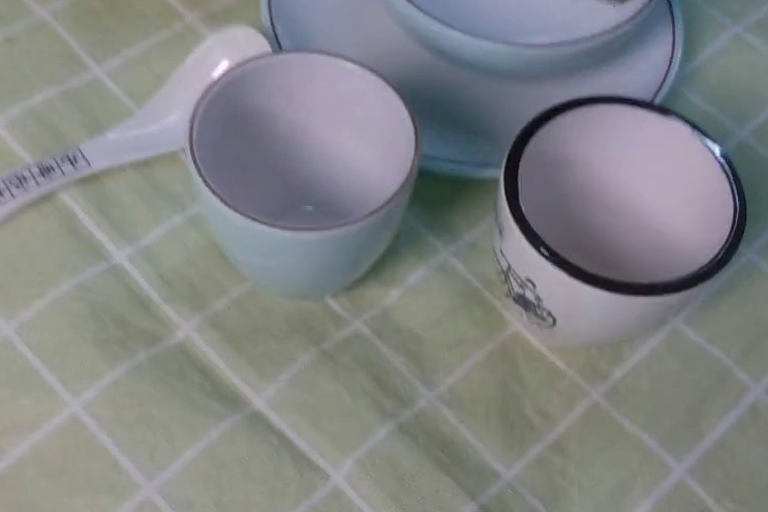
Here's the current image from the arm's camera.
Before I do anything, I need to know how wide the cup at (618, 193) is.
77 millimeters
Please report the distance between the lens and the plate at (324, 12).
403 millimeters
I'd like to know which is nearer the camera: the bowl at (503, 12) or the cup at (618, 193).
The cup
